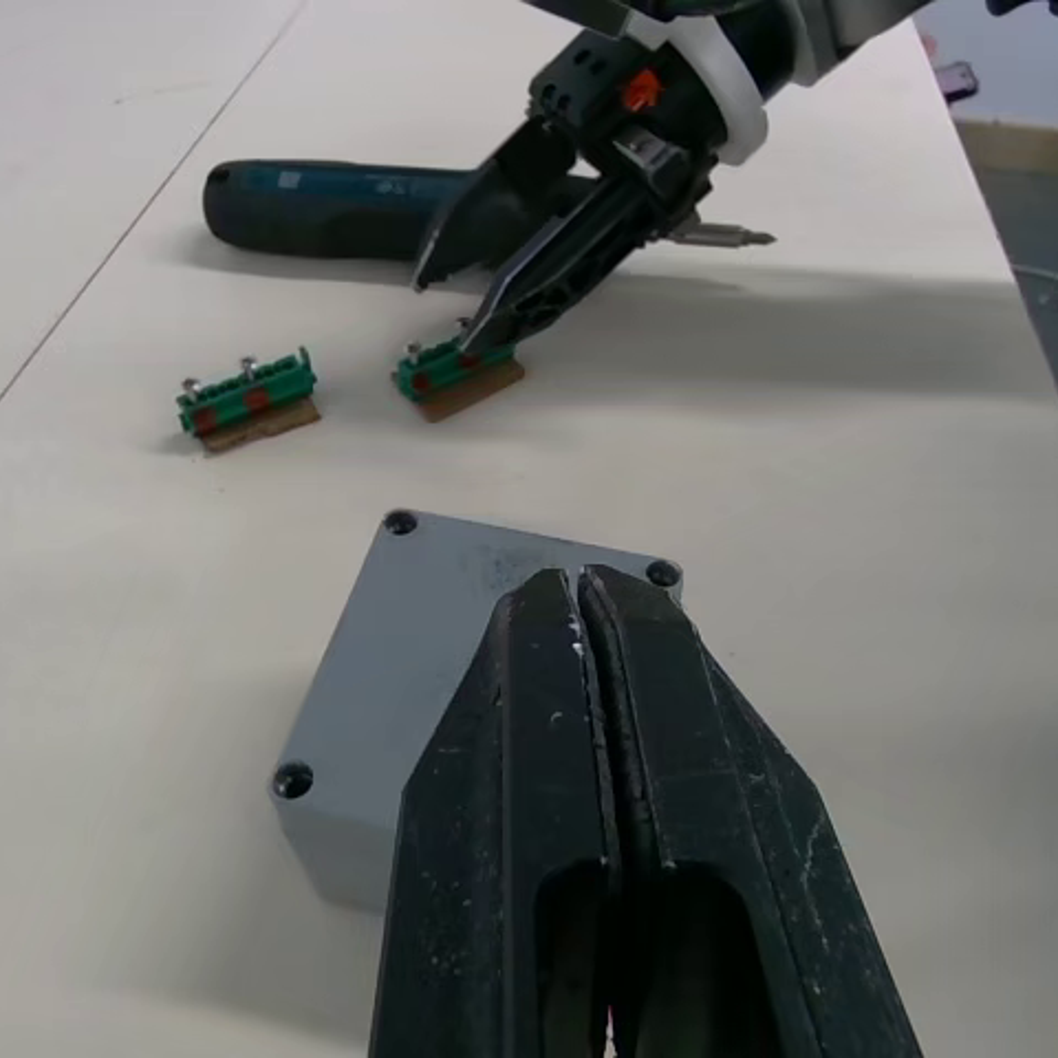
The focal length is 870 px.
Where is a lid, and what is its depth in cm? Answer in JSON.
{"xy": [404, 664], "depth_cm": 17.6}
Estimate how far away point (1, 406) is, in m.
0.31
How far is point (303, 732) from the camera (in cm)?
16.8
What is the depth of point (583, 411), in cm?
30.3
